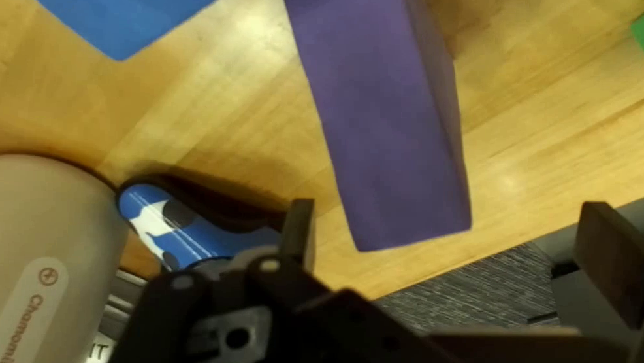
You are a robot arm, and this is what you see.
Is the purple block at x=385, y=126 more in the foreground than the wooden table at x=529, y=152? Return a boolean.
True
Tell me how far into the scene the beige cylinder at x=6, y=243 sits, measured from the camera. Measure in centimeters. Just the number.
21.6
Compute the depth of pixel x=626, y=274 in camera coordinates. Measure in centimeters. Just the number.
12.7
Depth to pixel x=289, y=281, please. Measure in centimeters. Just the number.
10.9
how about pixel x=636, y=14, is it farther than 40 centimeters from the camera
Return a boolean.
False
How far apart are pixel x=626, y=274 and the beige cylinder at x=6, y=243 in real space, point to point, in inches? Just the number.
9.2
